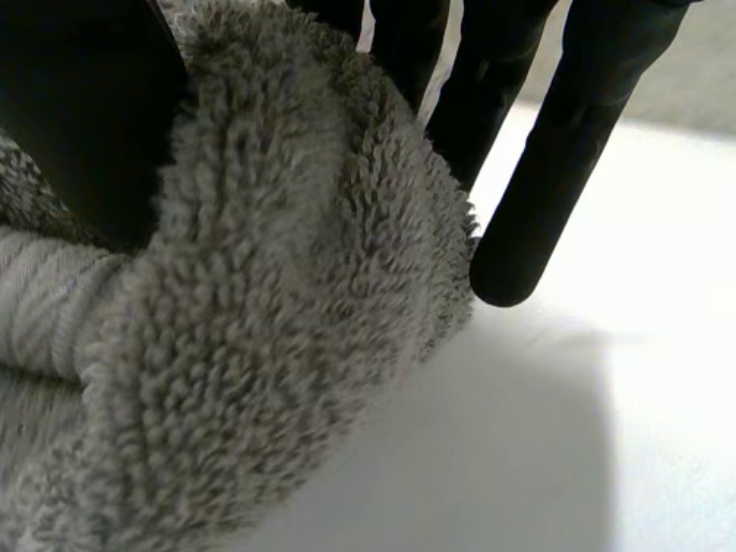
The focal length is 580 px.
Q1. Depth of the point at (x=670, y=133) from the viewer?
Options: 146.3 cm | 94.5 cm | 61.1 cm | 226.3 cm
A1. 61.1 cm

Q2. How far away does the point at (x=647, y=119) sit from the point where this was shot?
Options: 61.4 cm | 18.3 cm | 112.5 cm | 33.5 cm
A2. 61.4 cm

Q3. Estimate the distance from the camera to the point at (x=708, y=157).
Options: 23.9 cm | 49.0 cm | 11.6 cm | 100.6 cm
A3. 49.0 cm

